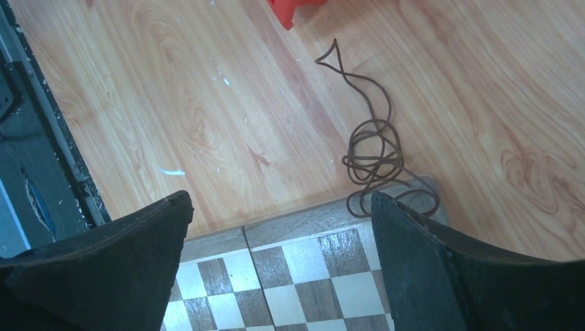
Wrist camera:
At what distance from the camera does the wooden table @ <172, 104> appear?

285 mm

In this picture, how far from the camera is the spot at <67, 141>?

362 mm

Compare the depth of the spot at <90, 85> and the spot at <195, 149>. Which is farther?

the spot at <90, 85>

